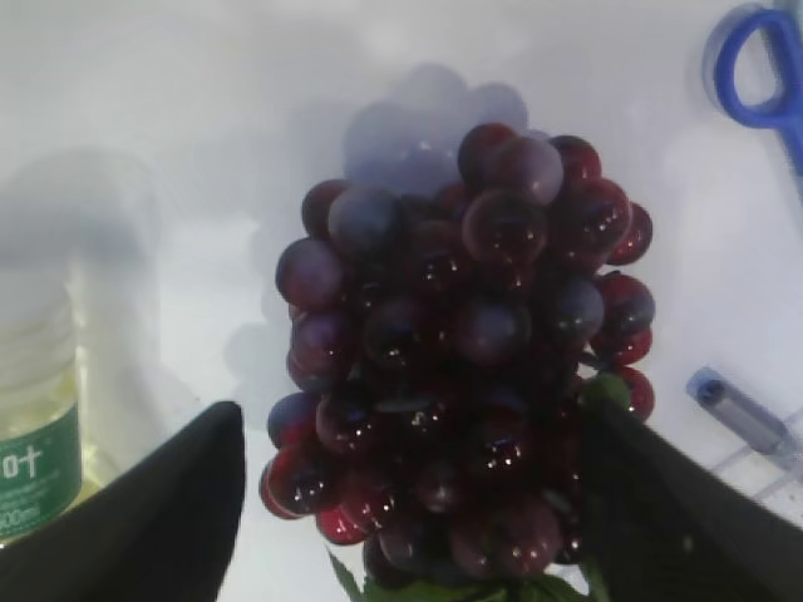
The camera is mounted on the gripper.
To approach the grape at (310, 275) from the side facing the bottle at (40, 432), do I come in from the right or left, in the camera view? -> left
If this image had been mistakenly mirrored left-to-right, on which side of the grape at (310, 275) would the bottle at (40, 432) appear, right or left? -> right
